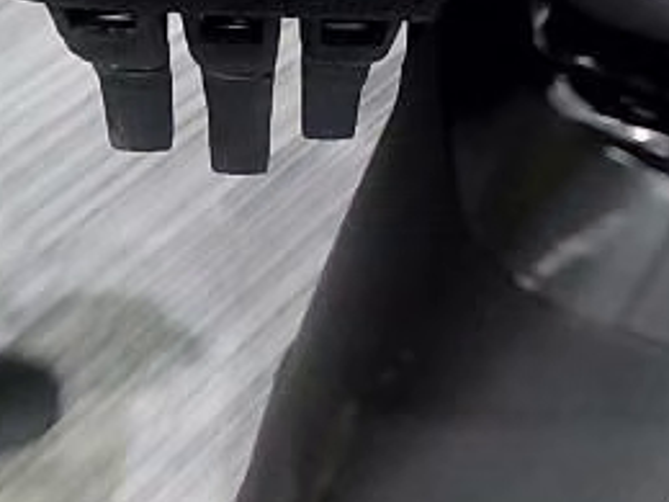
the point at x=608, y=348 to the point at x=551, y=449 straight line (mm): 11
the point at x=81, y=217-the point at x=521, y=148 closer to camera: point at x=521, y=148
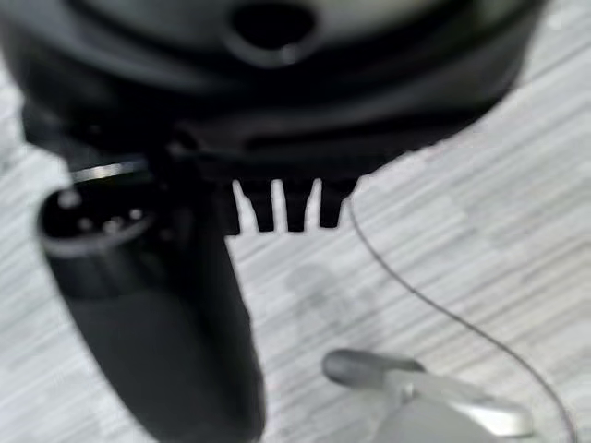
the point at x=249, y=373 to the point at x=541, y=189 straight line (mm): 745
the point at x=18, y=193-the point at x=393, y=330 closer to camera: point at x=393, y=330
